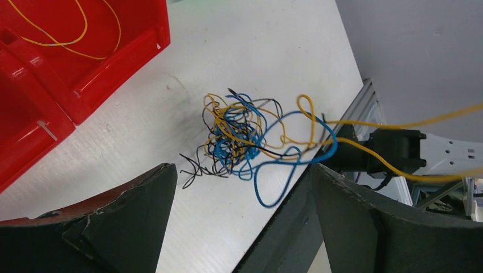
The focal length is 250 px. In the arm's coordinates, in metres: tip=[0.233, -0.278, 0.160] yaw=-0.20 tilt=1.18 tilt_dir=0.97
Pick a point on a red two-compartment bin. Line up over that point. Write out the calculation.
Red two-compartment bin: pixel (68, 89)
Going straight down, the gripper lands at: (147, 173)
Offset right in the picture ≈ -0.081 m
Offset up in the picture ≈ 0.054 m
Picture right, in the arm's axes = (cos(yaw), sin(yaw)) = (cos(-0.20), sin(-0.20)) = (0.980, -0.199)
Picture up, in the arm's axes = (-sin(yaw), cos(yaw)) = (0.199, 0.980)
Move = offset right × picture right + offset up × picture up = -0.081 × (0.980, -0.199) + 0.054 × (0.199, 0.980) = (-0.069, 0.069) m
Goal = tip + move = (0.233, -0.278) + (-0.069, 0.069) = (0.164, -0.209) m
Length of the move = √((-0.069)² + 0.069²) = 0.098 m
Lined up before the move (within 0.02 m)? 0.098 ≥ 0.02, so no
